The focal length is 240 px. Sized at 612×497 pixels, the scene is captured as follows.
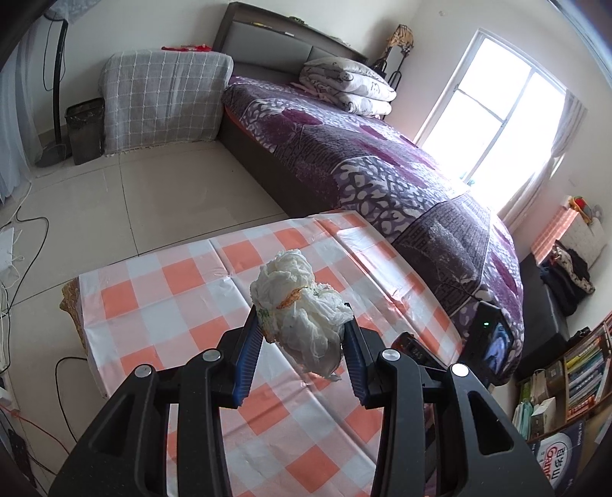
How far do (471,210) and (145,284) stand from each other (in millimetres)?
1327

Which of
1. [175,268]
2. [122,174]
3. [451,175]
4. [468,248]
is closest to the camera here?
[175,268]

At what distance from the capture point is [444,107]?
1850 millimetres

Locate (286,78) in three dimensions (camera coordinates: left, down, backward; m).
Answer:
(0.115, -1.365, -1.473)

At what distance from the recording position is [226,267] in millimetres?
373

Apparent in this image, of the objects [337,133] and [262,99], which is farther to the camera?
[262,99]

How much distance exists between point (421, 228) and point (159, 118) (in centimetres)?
122.8

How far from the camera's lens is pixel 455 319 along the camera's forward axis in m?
0.516

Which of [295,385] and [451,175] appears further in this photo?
[451,175]

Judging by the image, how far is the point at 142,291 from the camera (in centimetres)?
28.7

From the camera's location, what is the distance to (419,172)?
973 millimetres

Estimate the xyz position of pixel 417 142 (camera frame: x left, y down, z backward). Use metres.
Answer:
(-1.321, -1.257, -2.241)

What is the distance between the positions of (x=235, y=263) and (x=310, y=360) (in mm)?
309

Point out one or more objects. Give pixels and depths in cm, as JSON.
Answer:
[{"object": "bed", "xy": [383, 179], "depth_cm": 67.2}, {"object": "folded pale quilt", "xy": [348, 84], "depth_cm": 126.1}, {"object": "glossy checked tablecloth", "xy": [184, 290], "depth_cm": 31.7}]

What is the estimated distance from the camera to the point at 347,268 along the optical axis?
18.38 inches

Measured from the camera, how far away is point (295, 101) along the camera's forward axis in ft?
3.474

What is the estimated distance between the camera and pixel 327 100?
1419mm

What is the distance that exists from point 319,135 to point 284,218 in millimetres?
359
